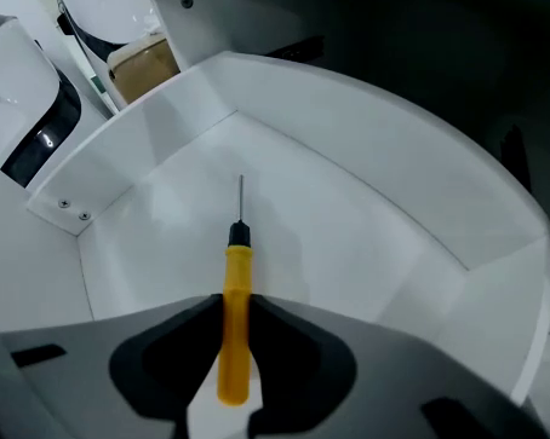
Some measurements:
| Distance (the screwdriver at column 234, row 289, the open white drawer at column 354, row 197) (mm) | 125 |
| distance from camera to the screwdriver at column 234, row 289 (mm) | 109 |
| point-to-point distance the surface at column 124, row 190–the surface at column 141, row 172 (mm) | 33 |
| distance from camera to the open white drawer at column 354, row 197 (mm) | 160 |
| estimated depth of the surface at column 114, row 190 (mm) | 166 |
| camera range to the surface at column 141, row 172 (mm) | 181 |
